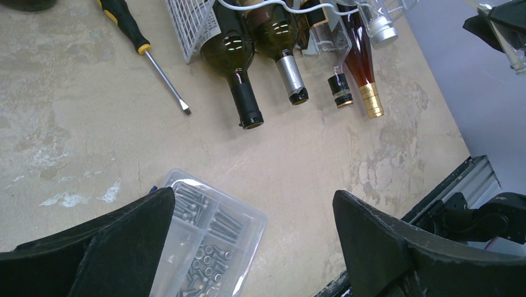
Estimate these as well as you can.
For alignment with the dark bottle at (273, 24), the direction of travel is right.
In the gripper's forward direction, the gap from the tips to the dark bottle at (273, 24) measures 31cm.
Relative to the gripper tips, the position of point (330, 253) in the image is lower.
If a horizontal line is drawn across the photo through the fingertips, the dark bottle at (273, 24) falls above it.
